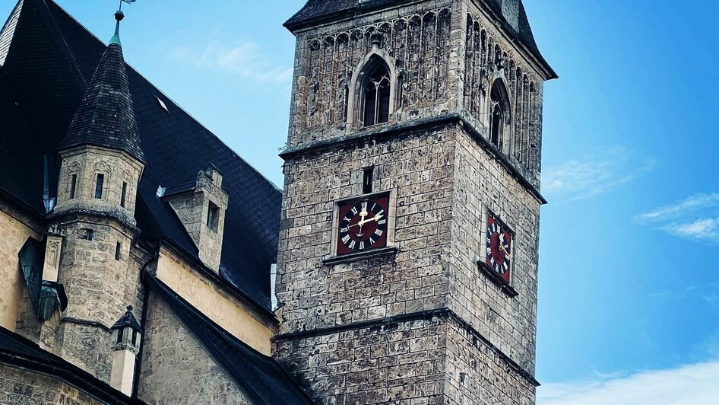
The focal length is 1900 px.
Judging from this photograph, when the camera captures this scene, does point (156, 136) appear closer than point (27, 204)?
No

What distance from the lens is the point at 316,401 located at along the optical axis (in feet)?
146

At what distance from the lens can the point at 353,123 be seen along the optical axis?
47562 millimetres

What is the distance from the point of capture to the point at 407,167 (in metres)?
45.9

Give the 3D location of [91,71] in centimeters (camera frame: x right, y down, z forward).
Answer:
(-647, -317, 4594)

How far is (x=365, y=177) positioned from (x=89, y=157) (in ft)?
26.7

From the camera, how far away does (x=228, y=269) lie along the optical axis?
46781mm

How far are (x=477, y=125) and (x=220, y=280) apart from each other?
745cm

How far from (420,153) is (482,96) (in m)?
2.77

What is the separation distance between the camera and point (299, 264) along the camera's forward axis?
46.5 m

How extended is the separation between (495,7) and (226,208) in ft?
28.2

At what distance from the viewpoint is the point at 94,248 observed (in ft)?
133

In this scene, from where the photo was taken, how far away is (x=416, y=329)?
144ft

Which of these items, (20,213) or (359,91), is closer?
(20,213)

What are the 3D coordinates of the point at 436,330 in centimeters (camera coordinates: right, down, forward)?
(177, 294, 4369)

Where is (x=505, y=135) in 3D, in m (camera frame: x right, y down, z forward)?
(3.74, -1.71, 48.94)

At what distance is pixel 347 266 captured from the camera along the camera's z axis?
45.6 meters

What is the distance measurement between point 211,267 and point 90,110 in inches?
223

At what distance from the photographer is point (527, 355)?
47.2 metres

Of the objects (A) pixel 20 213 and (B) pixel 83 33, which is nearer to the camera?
(A) pixel 20 213

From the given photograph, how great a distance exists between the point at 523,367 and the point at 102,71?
42.0ft
